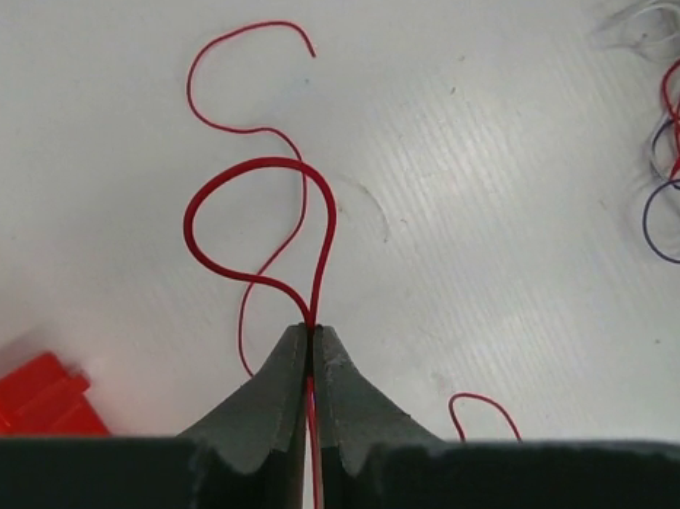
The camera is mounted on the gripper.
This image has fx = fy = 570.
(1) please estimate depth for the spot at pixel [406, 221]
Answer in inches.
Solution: 12.4
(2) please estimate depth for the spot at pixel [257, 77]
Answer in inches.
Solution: 12.1
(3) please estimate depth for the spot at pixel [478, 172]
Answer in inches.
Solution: 12.3
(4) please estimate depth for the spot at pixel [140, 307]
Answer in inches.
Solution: 12.6
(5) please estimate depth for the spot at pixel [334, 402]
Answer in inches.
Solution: 3.6
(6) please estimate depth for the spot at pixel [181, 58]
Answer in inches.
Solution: 12.0
